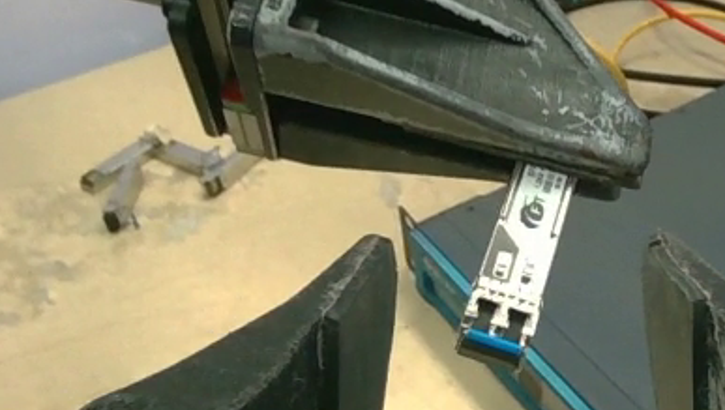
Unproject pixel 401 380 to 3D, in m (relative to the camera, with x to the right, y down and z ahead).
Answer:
(0.021, 0.085, 0.402)

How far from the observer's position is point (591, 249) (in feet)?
1.273

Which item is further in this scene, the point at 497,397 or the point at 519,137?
the point at 497,397

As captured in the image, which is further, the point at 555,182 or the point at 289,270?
the point at 289,270

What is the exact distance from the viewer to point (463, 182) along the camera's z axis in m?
0.513

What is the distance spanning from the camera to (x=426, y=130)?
167 mm

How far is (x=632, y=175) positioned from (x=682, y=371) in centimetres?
7.1

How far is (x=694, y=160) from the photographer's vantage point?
16.99 inches

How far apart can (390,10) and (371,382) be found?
0.266ft

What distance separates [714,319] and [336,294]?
0.163ft

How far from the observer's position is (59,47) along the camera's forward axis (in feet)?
2.344

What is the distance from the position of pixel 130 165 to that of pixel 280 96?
0.400 meters

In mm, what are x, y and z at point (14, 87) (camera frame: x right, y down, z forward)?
(-273, -96, 716)

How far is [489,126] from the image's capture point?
16.2cm

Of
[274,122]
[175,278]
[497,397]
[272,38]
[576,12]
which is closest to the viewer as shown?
[272,38]

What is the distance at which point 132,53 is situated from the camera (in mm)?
743

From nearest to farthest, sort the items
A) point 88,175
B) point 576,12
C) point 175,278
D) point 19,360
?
point 19,360
point 175,278
point 88,175
point 576,12

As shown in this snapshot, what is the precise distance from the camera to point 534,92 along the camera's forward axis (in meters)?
0.166

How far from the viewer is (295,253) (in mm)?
485

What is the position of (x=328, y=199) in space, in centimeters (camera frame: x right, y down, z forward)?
(-1.8, -0.4, 52.2)

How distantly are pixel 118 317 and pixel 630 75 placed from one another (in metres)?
0.360

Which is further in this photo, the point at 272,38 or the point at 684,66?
the point at 684,66

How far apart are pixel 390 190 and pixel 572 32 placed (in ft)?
1.155
